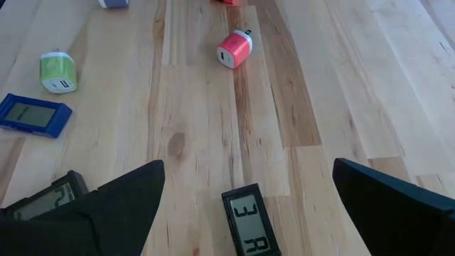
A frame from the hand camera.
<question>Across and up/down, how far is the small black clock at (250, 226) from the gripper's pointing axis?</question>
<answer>The gripper should go 0.5 cm to the right and 9.2 cm down.</answer>
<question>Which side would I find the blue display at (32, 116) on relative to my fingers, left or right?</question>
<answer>It's left for the blue display at (32, 116).</answer>
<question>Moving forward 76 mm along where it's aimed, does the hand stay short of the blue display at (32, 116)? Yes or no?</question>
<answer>yes</answer>
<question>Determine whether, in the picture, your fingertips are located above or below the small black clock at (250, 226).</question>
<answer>In the picture, the fingertips are above the small black clock at (250, 226).</answer>
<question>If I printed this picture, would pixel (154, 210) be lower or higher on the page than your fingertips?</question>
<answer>In the picture, pixel (154, 210) appears lower than the fingertips.</answer>
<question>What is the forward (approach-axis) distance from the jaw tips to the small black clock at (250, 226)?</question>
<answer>5.9 cm more.</answer>
